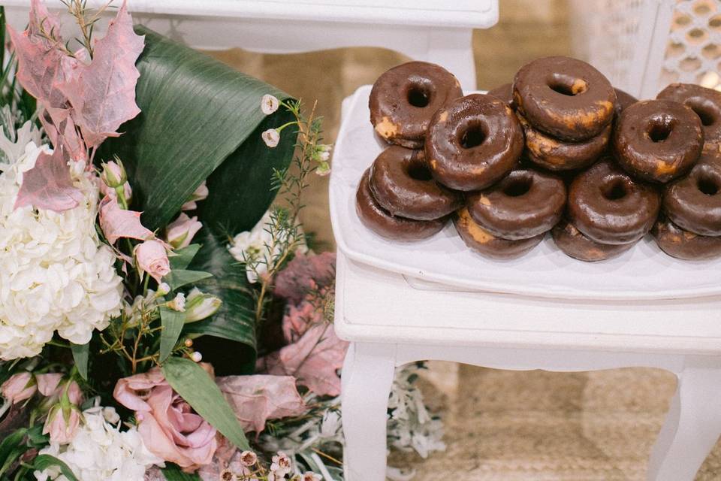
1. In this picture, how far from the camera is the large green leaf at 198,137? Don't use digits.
ninety-nine centimetres
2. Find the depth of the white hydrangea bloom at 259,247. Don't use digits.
one hundred six centimetres
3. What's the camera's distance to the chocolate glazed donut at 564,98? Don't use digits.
eighty-five centimetres
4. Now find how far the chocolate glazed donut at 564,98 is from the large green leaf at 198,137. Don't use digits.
thirty-one centimetres
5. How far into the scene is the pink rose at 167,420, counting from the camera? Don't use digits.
ninety-seven centimetres
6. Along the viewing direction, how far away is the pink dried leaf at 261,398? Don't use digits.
one hundred three centimetres
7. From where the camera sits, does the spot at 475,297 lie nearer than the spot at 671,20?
yes
